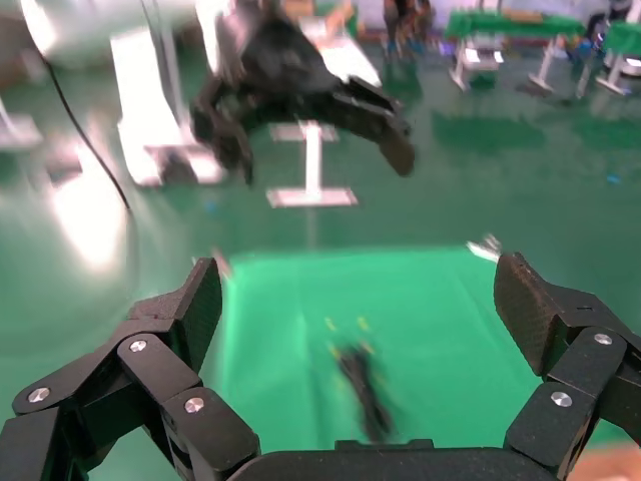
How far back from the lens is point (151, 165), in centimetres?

Around 215.1 cm.

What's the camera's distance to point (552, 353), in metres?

Estimated at 0.115 m.

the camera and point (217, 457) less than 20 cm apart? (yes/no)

Yes.

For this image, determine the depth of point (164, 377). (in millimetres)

The depth is 90 mm.

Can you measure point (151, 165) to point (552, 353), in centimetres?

Around 225.5 cm.

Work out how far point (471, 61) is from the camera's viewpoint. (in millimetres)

Around 3617 mm.

